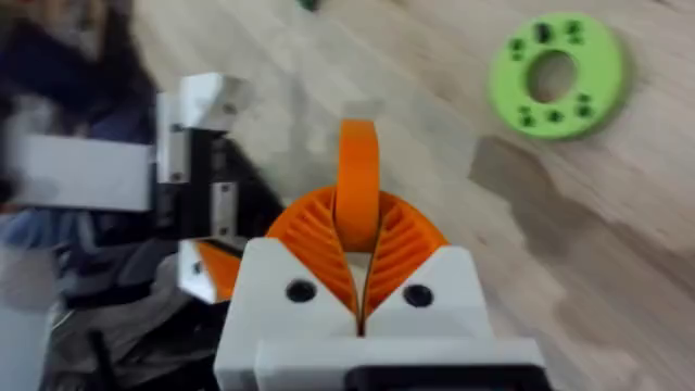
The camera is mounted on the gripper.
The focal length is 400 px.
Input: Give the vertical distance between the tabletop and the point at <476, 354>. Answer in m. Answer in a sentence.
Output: It's 0.254 metres up.
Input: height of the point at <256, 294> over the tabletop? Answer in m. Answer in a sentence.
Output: It's 0.273 metres up.
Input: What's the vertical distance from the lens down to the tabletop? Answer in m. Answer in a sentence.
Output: The camera is at 0.333 metres.
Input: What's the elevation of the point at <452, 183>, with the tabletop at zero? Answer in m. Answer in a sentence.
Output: Its height is 0.000 metres.
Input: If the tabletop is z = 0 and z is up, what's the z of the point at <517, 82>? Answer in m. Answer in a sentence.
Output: Its height is 0.020 metres.
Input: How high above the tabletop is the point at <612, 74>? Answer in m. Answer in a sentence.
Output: It's 0.019 metres up.
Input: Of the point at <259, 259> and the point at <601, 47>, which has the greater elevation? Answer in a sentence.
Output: It's the point at <259, 259>.
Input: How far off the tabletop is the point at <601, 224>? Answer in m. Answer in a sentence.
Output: Its height is 0.000 metres.
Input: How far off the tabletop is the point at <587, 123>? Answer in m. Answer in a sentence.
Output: Its height is 0.019 metres.
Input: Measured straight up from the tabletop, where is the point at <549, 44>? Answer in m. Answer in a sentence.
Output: It's 0.019 metres up.
